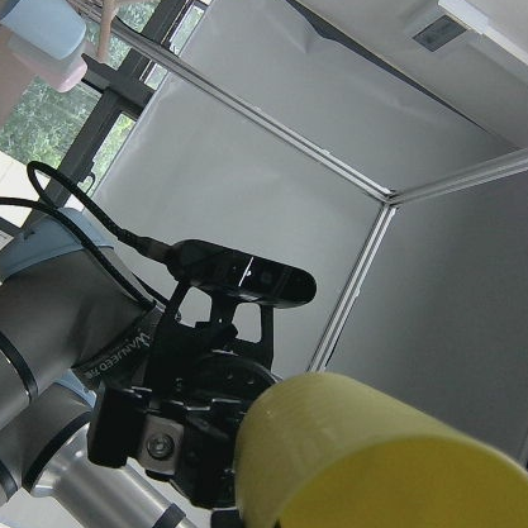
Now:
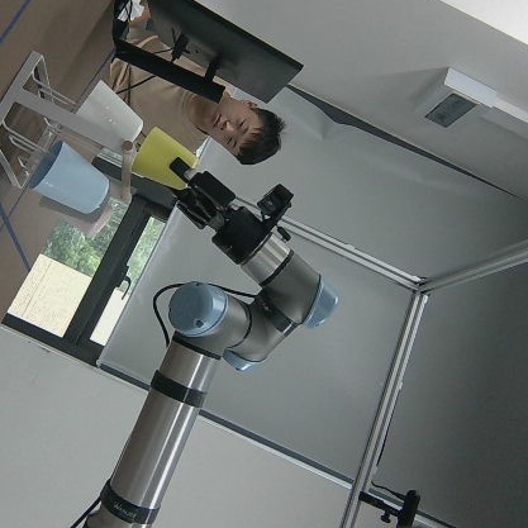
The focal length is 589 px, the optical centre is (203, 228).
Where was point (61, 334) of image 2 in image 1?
[19, 224]
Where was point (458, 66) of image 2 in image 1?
out of view
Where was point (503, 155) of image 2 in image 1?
[483, 87]
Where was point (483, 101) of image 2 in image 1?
[473, 27]
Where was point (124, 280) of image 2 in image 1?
[89, 176]
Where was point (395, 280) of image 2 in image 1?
[366, 190]
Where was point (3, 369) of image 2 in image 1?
out of view
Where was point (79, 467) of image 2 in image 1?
hidden
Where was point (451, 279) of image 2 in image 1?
[422, 192]
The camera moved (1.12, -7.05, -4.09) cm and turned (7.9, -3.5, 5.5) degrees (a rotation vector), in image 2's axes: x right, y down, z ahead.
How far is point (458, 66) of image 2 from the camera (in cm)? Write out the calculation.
Match in image 1: out of view, so can't triangulate
Estimated depth ≈ 251.9 cm
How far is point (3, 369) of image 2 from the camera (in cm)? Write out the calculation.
Match in image 1: out of view, so can't triangulate
Estimated depth ≈ 232.2 cm
